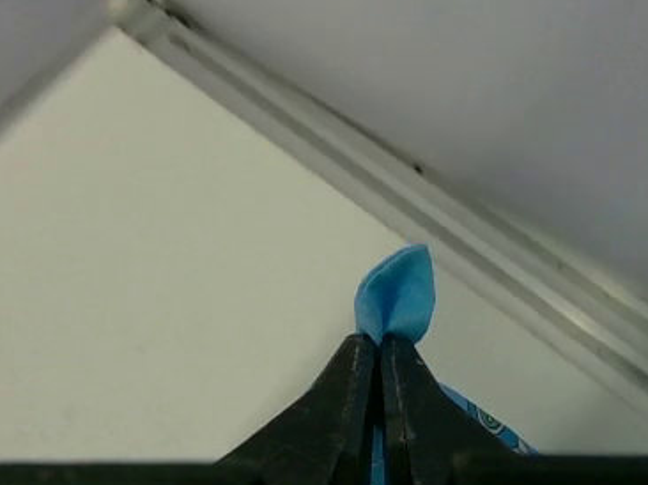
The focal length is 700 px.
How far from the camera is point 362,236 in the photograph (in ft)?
1.605

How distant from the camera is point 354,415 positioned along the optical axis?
0.317 ft

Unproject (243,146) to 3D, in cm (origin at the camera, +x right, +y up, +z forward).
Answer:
(-6.1, 7.4, 54.6)

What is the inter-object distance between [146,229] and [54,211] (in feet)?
0.280

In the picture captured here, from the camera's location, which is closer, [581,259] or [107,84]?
[581,259]

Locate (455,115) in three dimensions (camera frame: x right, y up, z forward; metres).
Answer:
(0.084, 0.080, 0.437)

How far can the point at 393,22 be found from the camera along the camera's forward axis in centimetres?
39.8

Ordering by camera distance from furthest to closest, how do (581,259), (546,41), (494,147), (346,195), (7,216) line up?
(7,216)
(346,195)
(581,259)
(494,147)
(546,41)

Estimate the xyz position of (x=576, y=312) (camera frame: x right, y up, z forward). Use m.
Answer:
(0.167, -0.046, 0.450)

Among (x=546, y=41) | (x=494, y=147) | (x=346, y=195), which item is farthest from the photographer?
(x=346, y=195)

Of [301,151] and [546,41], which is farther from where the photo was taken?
[301,151]

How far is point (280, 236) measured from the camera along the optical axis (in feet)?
1.661

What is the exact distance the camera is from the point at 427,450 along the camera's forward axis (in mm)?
82

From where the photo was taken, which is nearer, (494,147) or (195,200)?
(494,147)

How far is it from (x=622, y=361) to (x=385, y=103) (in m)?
0.239

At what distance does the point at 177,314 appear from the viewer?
50.3 cm

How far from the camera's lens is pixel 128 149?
0.573m

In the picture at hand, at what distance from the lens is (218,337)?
48.8 centimetres

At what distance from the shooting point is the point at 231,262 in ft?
1.669

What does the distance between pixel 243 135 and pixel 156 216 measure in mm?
91

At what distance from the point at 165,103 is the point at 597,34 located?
1.269 ft

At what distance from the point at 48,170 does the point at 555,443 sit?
44.2 cm

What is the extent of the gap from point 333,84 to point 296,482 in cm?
49.0
